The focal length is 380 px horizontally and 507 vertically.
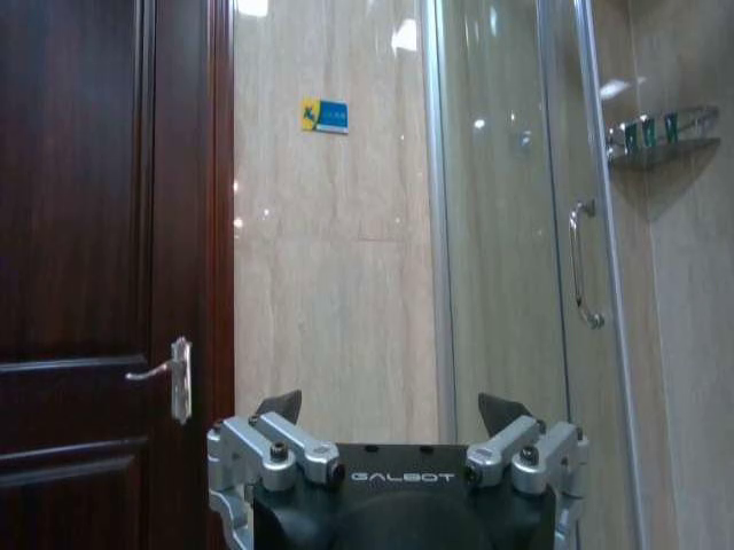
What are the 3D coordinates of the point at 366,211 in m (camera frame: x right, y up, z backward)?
(-0.013, 0.128, -0.949)

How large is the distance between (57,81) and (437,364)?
40.15 inches

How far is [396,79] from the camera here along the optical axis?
3.317 ft

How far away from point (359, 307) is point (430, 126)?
0.42 metres

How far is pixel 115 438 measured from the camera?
2.698 feet

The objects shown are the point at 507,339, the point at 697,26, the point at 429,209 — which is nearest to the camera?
the point at 507,339

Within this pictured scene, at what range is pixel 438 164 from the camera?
3.249 ft

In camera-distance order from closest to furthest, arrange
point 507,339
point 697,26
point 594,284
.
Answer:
point 594,284, point 507,339, point 697,26

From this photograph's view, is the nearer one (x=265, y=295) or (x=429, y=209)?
(x=265, y=295)

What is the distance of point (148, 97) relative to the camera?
898 mm

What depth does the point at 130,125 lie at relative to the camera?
88.2 centimetres

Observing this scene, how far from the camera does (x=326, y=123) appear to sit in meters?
0.94

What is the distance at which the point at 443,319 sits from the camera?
955 mm

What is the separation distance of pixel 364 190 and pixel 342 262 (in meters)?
0.15

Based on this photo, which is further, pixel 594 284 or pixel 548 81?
pixel 548 81

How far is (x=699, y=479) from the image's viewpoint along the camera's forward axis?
112.0cm

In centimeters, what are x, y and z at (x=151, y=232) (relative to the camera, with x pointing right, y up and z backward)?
(-51.7, 8.2, -87.8)

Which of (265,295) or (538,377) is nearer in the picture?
(538,377)

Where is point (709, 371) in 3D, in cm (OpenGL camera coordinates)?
(100.5, -20.9, -110.5)

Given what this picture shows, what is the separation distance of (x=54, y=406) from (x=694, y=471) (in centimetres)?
170.6

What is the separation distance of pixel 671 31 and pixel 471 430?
46.98 inches

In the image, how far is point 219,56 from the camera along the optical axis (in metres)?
0.87

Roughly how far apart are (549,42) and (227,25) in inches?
27.93
